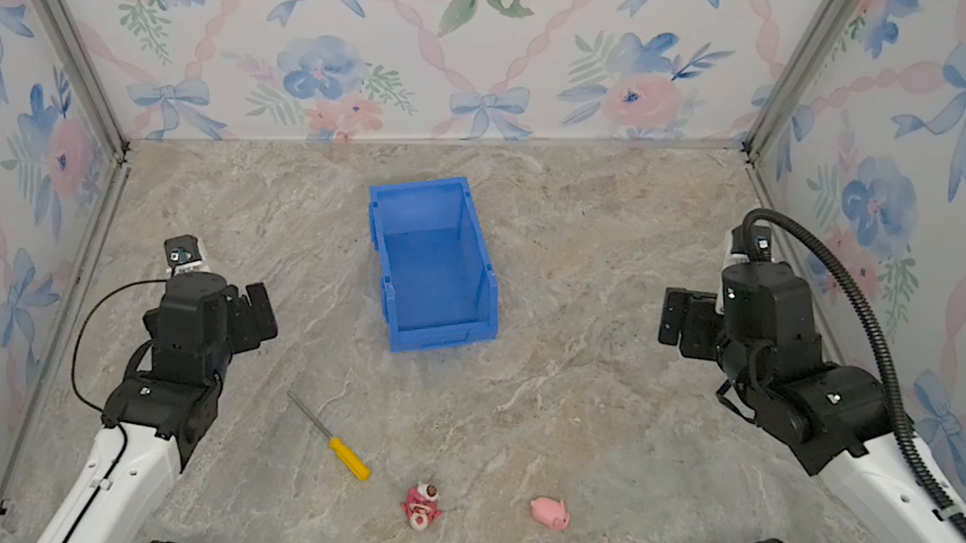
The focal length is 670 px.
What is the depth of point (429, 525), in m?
0.811
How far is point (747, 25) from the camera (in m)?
1.063
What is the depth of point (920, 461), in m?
0.474
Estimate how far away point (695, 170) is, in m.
1.190
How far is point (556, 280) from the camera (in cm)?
104.9
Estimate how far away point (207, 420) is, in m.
0.604
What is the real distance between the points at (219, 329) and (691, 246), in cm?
78.4
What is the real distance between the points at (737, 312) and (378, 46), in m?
0.715
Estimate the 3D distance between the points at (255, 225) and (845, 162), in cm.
92.9
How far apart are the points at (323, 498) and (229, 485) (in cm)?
12.3
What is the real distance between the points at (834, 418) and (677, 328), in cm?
21.4
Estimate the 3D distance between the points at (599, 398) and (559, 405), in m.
0.057
